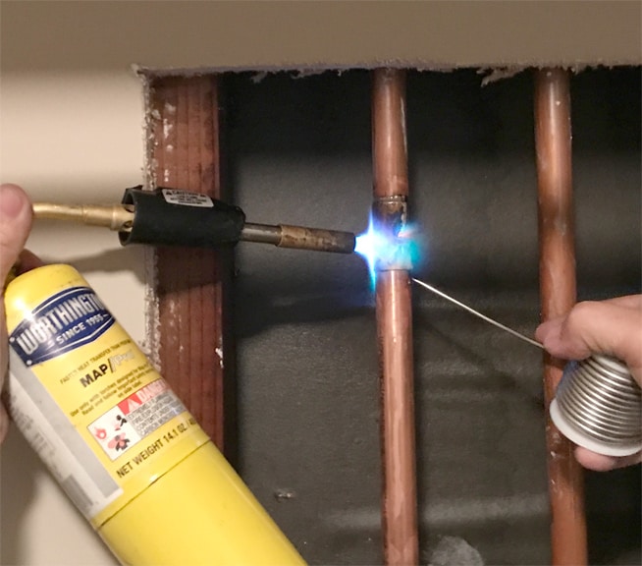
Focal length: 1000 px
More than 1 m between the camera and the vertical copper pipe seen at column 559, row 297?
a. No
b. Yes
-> a
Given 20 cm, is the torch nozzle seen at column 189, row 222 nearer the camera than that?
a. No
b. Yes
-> a
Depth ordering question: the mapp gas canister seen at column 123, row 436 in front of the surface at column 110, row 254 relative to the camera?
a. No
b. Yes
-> b
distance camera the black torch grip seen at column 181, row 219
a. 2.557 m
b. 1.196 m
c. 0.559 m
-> c
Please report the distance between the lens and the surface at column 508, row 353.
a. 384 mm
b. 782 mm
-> b
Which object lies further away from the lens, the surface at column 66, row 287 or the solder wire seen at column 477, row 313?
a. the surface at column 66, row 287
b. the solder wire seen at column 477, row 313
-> b
